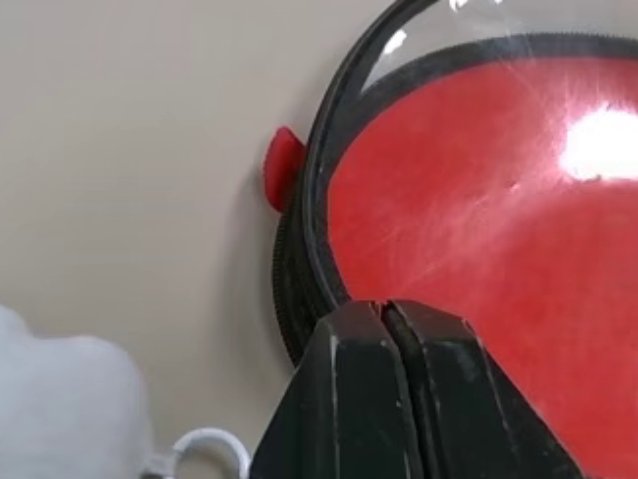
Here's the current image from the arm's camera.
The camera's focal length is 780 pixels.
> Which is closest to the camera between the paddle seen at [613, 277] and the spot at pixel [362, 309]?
The spot at pixel [362, 309].
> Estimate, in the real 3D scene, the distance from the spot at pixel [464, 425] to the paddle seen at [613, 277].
0.121 metres.
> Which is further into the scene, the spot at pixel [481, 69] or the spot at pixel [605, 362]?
The spot at pixel [481, 69].
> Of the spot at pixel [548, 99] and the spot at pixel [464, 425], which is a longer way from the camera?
The spot at pixel [548, 99].
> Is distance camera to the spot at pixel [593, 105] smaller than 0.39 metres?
Yep.
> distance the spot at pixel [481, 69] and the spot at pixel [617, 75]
0.037 metres.
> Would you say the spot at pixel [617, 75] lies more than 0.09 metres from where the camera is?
Yep.
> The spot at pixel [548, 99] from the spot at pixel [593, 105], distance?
0.012 metres.
